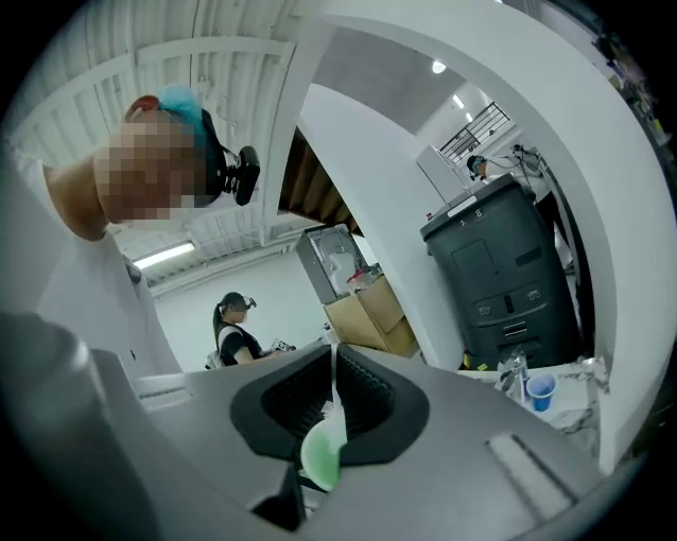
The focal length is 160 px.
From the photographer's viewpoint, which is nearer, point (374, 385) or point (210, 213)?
point (374, 385)

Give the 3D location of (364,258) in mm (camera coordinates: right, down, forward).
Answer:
(307, -144, 1872)

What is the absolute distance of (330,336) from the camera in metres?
1.201

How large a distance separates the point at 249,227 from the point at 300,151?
5.449ft

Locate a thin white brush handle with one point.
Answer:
[335,407]

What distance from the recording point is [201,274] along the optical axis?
256.9 cm

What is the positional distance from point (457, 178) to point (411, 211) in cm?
90.6

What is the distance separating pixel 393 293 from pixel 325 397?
893 mm

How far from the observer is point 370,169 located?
105.1 centimetres

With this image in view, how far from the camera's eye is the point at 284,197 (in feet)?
7.129

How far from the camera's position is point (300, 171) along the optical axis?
5.669ft

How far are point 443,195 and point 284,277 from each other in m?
3.201

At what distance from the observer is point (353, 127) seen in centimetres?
122.3

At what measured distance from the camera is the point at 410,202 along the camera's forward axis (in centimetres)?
112.1

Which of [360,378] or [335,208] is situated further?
[335,208]

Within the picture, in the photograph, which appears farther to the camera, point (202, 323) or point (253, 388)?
point (202, 323)

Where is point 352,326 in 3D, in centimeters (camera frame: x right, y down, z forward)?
(9.3, 36.4, 101.3)

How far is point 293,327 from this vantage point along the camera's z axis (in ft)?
10.339
